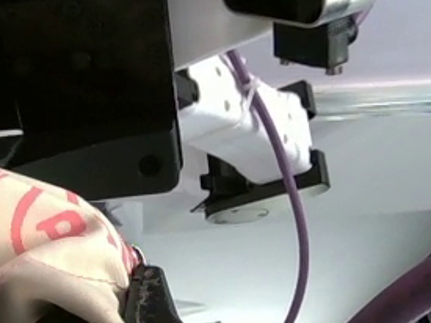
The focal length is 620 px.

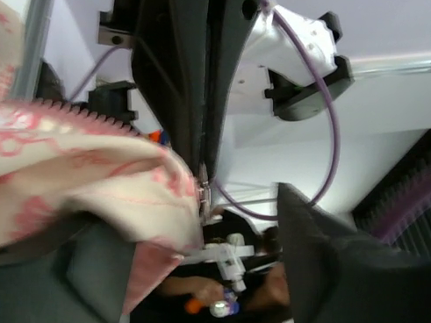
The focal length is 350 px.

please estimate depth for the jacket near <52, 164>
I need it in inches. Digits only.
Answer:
4.2
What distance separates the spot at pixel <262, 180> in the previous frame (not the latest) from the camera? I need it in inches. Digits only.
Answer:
20.3
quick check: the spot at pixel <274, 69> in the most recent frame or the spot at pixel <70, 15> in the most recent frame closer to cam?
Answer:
spot at pixel <274, 69> in the most recent frame
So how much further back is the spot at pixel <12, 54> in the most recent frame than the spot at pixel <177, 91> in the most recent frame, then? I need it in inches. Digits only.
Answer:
8.2
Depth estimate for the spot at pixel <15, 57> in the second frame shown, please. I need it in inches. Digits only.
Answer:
14.6
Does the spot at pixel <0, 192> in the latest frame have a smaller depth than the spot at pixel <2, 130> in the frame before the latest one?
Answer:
yes
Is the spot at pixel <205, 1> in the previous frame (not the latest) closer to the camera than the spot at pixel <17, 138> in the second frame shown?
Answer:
no
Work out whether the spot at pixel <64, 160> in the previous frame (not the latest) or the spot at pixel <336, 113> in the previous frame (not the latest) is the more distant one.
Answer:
spot at pixel <336, 113> in the previous frame (not the latest)
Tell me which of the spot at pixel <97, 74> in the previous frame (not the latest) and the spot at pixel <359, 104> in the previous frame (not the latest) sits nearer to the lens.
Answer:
spot at pixel <97, 74> in the previous frame (not the latest)
